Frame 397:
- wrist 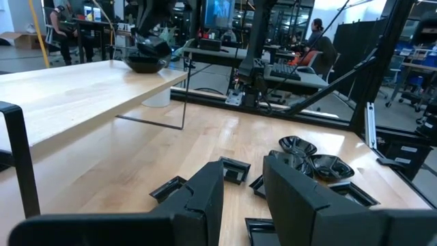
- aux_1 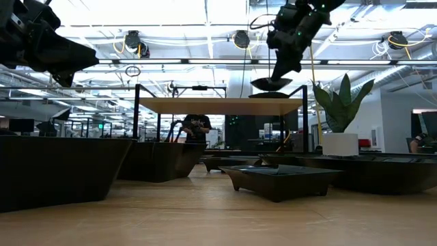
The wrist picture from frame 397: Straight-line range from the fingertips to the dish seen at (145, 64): 35.7 cm.
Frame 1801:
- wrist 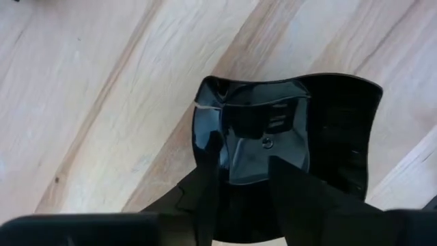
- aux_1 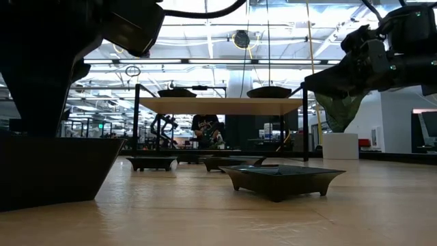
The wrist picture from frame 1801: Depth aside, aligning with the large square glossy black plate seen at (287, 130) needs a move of 2.2 cm right and 1.6 cm up.
